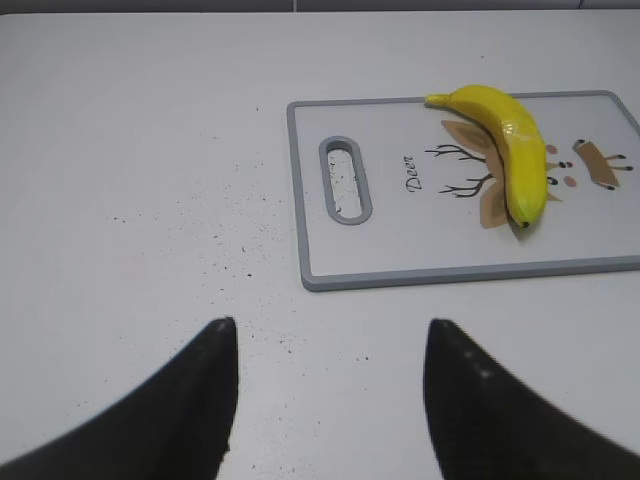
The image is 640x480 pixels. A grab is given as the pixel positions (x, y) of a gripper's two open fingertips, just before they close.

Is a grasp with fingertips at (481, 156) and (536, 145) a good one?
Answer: Yes

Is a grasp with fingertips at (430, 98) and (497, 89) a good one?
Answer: No

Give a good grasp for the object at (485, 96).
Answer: [[474, 164], [547, 151]]

